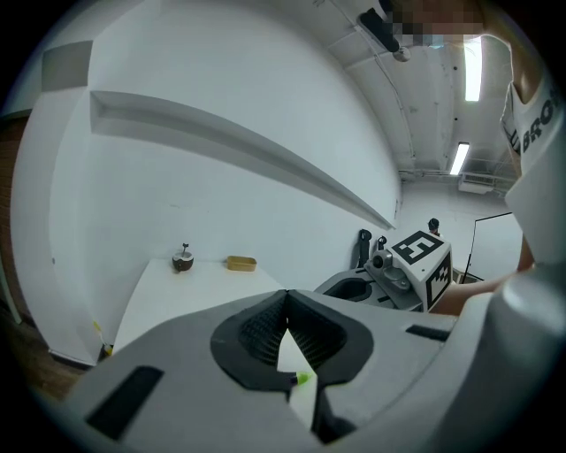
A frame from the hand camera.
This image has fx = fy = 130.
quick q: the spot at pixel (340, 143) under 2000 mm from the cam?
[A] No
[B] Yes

[B]

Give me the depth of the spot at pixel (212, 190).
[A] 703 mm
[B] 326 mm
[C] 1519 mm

[A]

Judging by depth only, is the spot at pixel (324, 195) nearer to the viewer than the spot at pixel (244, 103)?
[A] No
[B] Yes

[A]

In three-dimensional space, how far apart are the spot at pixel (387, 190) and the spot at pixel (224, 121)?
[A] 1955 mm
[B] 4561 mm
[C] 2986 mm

[C]

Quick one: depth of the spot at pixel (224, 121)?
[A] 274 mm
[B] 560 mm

[B]

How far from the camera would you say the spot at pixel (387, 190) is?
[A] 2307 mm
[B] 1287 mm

[A]

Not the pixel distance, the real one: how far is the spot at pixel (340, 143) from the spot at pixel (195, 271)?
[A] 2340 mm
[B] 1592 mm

[B]

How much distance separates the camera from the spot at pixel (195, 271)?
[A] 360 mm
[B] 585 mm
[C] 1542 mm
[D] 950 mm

[B]

